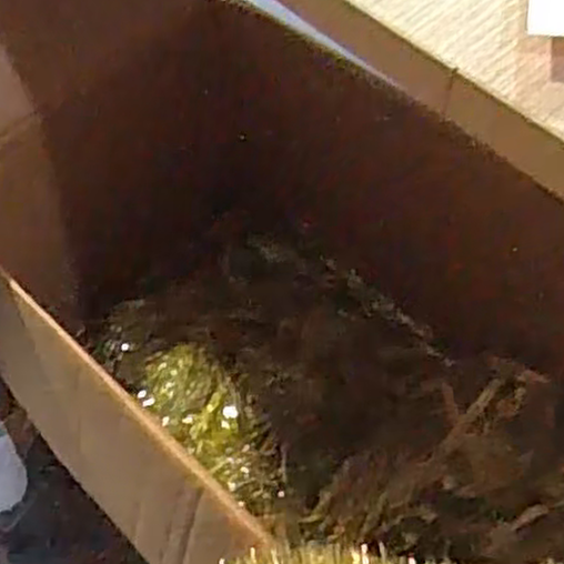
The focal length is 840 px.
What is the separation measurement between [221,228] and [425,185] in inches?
8.96

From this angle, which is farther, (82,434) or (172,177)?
(172,177)

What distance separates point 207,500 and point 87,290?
0.48 meters

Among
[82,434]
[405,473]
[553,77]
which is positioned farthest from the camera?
[405,473]

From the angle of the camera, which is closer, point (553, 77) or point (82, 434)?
point (553, 77)

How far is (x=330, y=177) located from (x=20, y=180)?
13.10 inches

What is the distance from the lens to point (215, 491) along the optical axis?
0.53 m

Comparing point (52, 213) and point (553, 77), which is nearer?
point (553, 77)

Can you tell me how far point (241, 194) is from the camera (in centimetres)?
91.5

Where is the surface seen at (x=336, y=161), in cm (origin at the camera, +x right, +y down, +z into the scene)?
(5.6, -12.6, 87.5)

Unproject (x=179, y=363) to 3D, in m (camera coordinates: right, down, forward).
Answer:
(-0.097, 0.077, 0.788)

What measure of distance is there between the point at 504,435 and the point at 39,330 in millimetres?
431

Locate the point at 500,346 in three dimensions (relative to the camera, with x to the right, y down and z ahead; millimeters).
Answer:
(212, 63, 845)

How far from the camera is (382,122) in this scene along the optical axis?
83.4cm

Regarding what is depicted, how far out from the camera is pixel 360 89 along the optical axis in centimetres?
81.3

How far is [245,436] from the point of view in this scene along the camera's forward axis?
740mm

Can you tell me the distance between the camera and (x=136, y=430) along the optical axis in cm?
57.7

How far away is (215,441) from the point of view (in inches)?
28.94

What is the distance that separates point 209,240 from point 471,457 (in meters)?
0.36

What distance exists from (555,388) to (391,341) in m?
0.17

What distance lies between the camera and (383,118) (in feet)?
2.73

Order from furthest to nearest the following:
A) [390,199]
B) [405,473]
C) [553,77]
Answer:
[390,199] → [405,473] → [553,77]

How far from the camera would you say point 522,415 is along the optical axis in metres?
0.78
